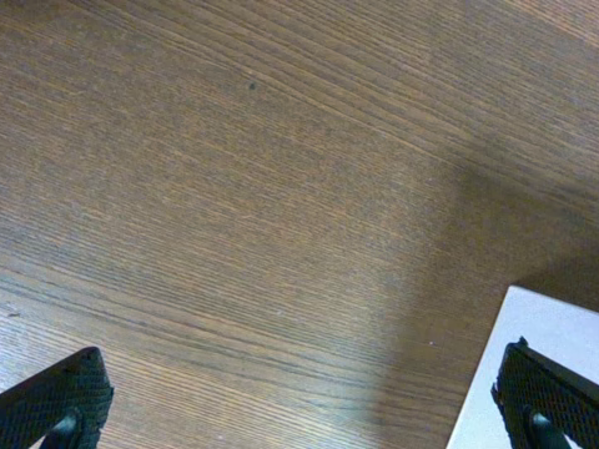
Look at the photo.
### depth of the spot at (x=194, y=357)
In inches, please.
Approximately 9.5 inches.

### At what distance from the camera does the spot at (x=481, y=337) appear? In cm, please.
25.6 centimeters or so.

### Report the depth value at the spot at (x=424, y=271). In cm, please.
I'd estimate 25.0 centimeters.

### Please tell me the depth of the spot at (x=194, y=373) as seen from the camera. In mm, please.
The camera is 242 millimeters from the spot at (x=194, y=373).

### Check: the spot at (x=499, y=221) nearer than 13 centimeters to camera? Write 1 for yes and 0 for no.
0

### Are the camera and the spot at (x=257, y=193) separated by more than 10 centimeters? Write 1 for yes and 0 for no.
1

